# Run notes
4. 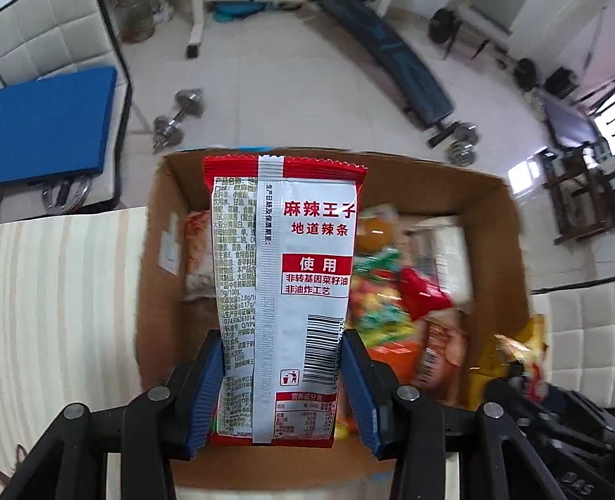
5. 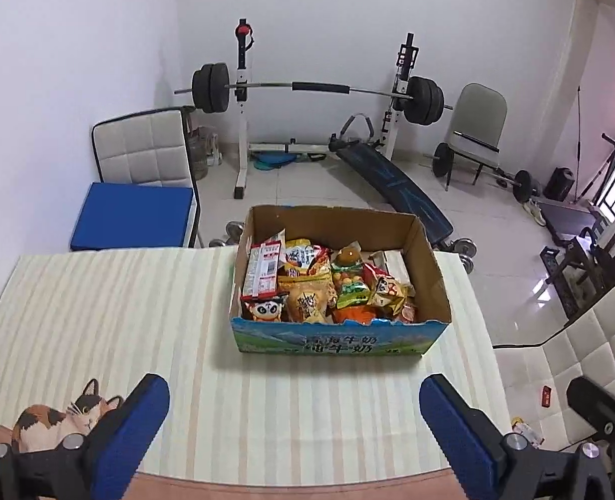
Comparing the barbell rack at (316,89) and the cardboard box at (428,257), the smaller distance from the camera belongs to the cardboard box.
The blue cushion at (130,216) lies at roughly 0.93 m from the camera.
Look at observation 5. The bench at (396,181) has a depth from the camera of 1.79 m.
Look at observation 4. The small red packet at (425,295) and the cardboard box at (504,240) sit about 0.11 m from each other.
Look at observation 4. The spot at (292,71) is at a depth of 1.21 m.
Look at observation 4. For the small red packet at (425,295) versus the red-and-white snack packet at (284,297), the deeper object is the small red packet.
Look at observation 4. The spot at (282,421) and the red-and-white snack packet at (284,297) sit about 0.06 m from each other.
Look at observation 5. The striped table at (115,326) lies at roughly 0.48 m from the camera.
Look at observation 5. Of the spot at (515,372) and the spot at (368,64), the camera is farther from the spot at (368,64).
